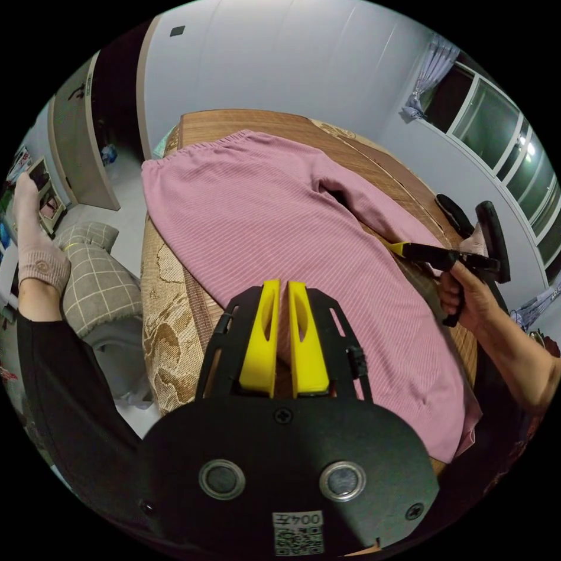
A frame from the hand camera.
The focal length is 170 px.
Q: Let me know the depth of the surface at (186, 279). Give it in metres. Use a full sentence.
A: The scene depth at the surface at (186, 279) is 0.177 m.
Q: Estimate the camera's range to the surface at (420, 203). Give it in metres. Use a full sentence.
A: From the look of it, the surface at (420, 203) is 0.556 m from the camera.
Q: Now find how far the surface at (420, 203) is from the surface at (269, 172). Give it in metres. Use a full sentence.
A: A straight line from the surface at (269, 172) to the surface at (420, 203) would be 0.721 m long.
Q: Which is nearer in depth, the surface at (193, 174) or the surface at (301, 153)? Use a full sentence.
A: Of the two, the surface at (193, 174) and the surface at (301, 153), the one nearest the camera is the surface at (193, 174).
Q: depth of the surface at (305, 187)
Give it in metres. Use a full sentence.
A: The surface at (305, 187) is at a depth of 0.298 m.
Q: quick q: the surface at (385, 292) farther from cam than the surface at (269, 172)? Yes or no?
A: No
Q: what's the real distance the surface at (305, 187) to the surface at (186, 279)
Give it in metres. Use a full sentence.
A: In the real scene, the surface at (305, 187) and the surface at (186, 279) are separated by 0.270 m, point to point.
